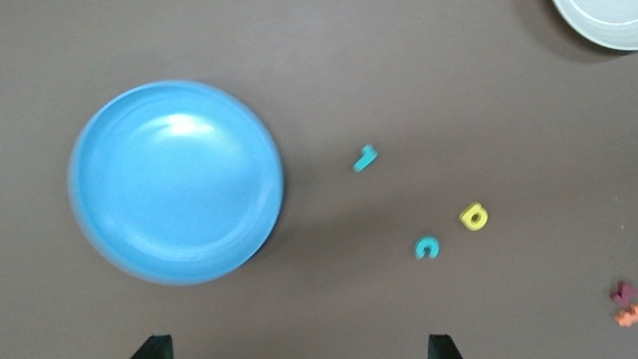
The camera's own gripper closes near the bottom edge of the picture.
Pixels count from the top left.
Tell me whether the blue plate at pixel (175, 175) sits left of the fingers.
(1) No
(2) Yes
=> 2
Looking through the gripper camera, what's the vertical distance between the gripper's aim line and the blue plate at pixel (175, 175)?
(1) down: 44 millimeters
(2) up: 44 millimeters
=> 2
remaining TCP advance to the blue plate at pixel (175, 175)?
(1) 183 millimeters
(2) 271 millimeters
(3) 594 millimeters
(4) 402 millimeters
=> 2
